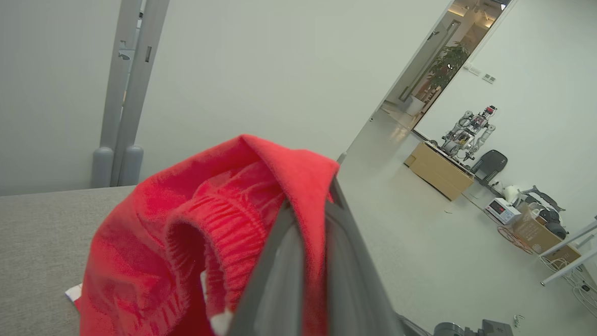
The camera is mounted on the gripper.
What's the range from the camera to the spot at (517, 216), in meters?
The camera is 2.707 meters from the spot at (517, 216).
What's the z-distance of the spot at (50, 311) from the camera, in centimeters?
Around 23.3 centimeters.
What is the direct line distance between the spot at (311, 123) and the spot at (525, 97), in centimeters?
approx 384.9 centimeters
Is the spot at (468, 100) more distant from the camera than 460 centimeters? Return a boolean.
False
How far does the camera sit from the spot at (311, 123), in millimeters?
About 1000 millimeters from the camera.
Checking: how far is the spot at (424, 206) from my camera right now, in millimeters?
Depth: 2085 millimeters.
